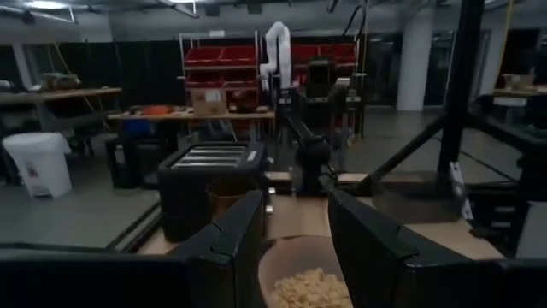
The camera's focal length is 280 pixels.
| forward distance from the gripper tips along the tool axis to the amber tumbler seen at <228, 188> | 367 millimetres |
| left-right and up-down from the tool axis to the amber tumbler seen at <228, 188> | left by 99 millimetres and down by 177 millimetres |
